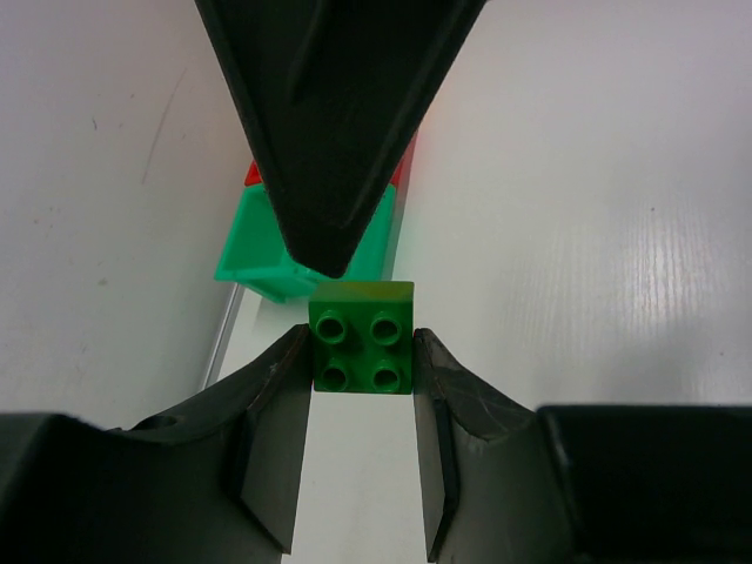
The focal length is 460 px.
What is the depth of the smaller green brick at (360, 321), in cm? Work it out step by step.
Real size ~ 3.4 cm
Edges: (360, 391), (361, 282)
Size in pixels = sqrt((361 - 360)**2 + (391 - 282)**2) = 109 px
Distance = focal length * real size / size in pixels = 460 * 3.4 / 109 = 14.3 cm
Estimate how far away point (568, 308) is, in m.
0.358
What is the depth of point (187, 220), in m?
0.604
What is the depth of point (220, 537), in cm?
7.0
